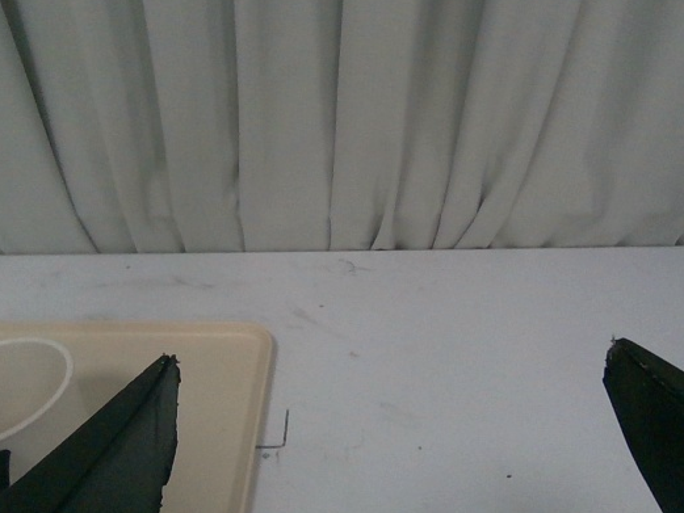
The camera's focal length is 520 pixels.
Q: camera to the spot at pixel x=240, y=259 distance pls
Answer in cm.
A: 61.7 cm
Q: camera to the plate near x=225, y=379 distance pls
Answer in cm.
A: 45.0 cm
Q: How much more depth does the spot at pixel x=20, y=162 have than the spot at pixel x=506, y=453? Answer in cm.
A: 13.9 cm
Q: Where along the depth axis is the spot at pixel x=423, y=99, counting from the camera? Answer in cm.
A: 50.9 cm
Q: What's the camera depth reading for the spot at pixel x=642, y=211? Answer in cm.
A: 60.2 cm
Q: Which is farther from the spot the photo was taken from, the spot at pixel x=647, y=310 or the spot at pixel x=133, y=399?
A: The spot at pixel x=647, y=310
